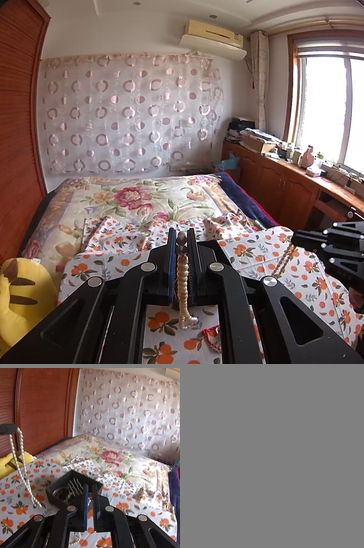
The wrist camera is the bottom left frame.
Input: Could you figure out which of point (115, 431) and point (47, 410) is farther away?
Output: point (115, 431)
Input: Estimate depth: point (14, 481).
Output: 34.6 centimeters
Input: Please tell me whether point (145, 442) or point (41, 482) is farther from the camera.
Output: point (145, 442)
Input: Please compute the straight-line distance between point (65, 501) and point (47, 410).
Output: 102.3 centimeters
